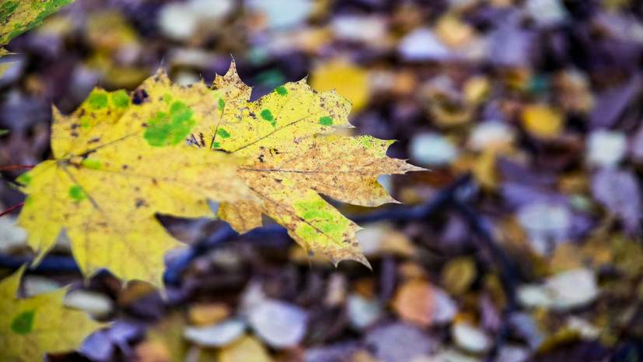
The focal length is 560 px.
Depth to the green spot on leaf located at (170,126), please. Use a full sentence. The green spot on leaf located at (170,126) lies at roughly 30.9 centimeters from the camera.
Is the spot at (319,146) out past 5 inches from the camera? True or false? true
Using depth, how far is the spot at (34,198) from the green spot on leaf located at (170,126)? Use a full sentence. Taking depth into account, the spot at (34,198) and the green spot on leaf located at (170,126) are 8.1 centimeters apart.
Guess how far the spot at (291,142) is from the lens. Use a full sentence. Along the camera's viewing axis, the spot at (291,142) is 33.4 centimeters out.
